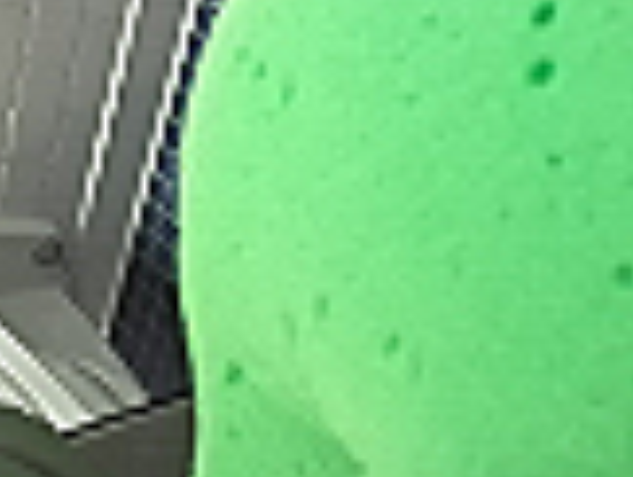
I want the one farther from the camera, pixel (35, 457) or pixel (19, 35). pixel (19, 35)
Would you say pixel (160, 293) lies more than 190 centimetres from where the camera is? no
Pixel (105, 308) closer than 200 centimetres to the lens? yes
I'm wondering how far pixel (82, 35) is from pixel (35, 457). 113.3 centimetres
